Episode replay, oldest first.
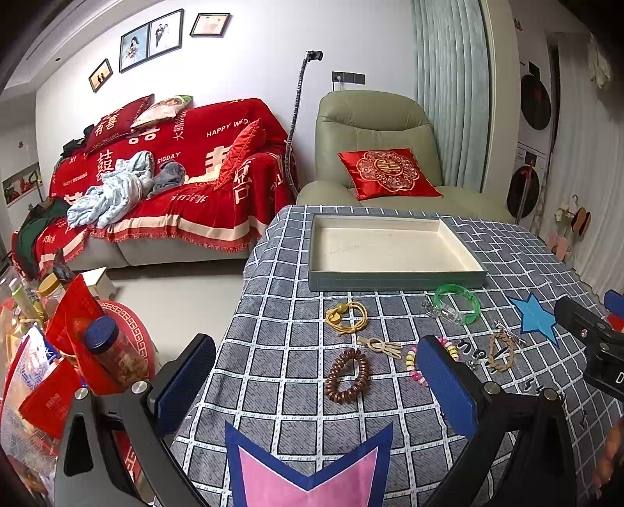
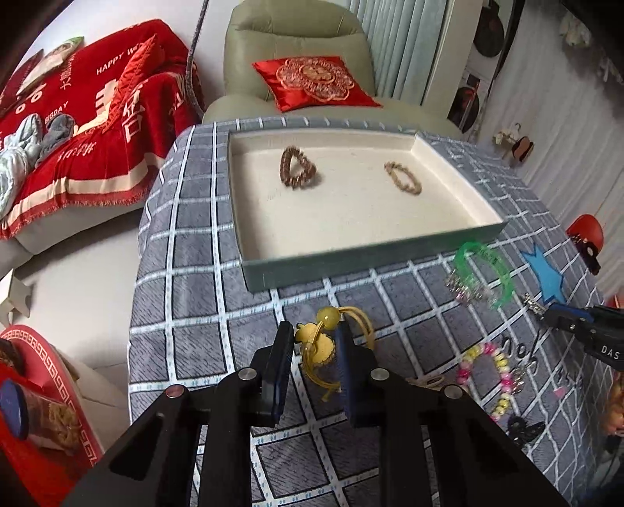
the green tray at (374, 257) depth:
0.17 metres
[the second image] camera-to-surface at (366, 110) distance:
0.72 metres
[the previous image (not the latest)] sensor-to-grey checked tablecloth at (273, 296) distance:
0.33 metres
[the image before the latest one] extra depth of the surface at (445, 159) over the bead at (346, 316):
0.97 metres
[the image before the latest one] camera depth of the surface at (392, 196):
0.98 metres
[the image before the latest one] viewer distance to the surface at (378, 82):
1.42 metres
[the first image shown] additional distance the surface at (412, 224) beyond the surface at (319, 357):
0.24 metres
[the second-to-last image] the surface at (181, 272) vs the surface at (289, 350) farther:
The surface at (181, 272)
